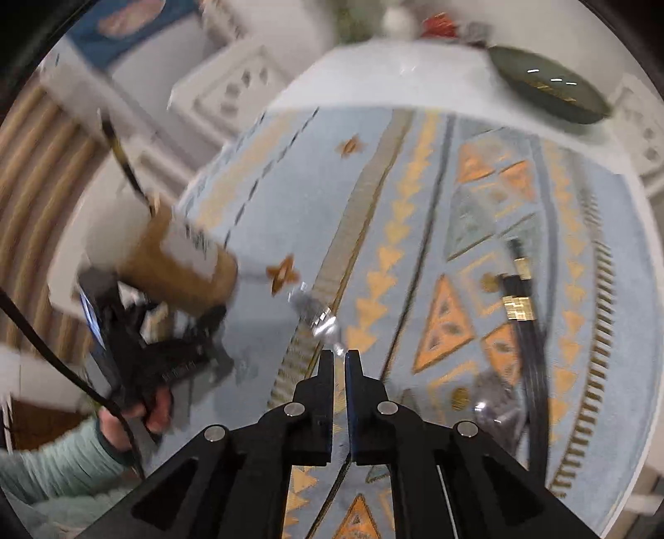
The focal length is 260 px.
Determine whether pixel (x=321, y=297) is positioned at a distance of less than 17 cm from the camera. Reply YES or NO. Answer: NO
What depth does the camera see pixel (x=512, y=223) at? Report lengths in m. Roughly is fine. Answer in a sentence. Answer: The camera is separated from pixel (x=512, y=223) by 0.20 m.
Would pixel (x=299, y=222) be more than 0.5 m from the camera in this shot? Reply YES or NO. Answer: NO
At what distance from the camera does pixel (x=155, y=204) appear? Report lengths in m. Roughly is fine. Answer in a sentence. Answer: Looking through the camera, pixel (x=155, y=204) is about 0.17 m away.
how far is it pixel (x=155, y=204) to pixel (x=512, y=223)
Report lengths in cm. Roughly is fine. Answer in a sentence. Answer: Pixel (x=512, y=223) lies at a distance from pixel (x=155, y=204) of about 33 cm.
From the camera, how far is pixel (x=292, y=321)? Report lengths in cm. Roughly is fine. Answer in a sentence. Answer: From where the picture was taken, pixel (x=292, y=321) is about 23 cm away.
